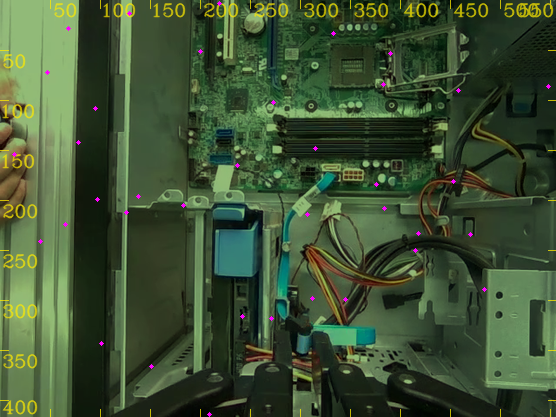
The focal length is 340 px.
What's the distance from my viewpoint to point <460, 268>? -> 0.272m.
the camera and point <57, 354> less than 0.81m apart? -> Yep.
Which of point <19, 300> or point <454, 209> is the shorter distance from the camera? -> Point <454, 209>.
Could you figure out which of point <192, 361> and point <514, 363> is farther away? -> Point <192, 361>.
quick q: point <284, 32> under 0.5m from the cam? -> Yep.
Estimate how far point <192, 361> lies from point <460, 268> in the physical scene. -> 0.218m.
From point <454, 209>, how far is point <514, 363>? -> 0.141m.
